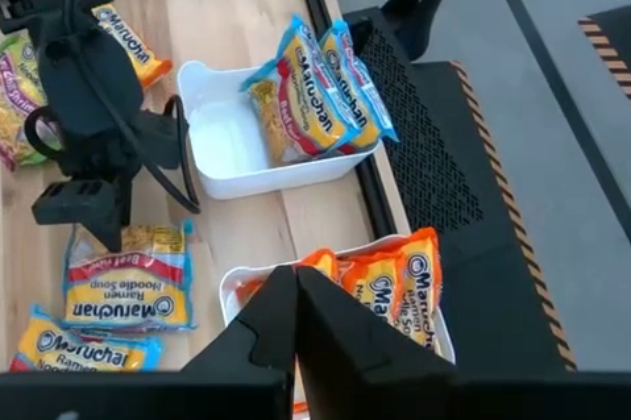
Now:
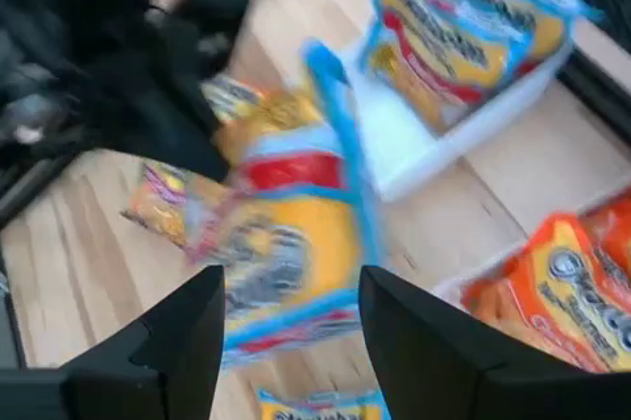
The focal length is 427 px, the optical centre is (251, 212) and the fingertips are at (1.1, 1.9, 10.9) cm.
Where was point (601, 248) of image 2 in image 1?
[340, 280]
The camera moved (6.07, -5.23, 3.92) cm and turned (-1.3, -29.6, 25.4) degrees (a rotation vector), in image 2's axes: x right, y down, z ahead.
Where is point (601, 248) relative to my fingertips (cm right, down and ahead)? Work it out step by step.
In image 1: (340, 280)
Lens distortion: small
Corrected for the turn = (340, 280) rotated by (1.3, 29.6, -25.4) degrees = (647, 172)
Parallax in y = 172 - 248 = -76 px
Pixels from centre = 172 - 212 = -40 px
Depth = (focal length · move down - pixels from centre · move ahead) / parallax = (427 · (-5.23) - (-40) · 3.92) / (-76) = (-2233.21 - (-156.8)) / (-76) = -2076.41 / (-76) = 27.3 cm
Right of the camera ≈ 22.7 cm
Down from the camera ≈ 2.3 cm
From the fingertips = (right, down, depth) - fingertips = (22.7, 2.3, 27.3) - (1.1, 1.9, 10.9) = (21.6, 0.4, 16.4) cm
Between the fingers? no
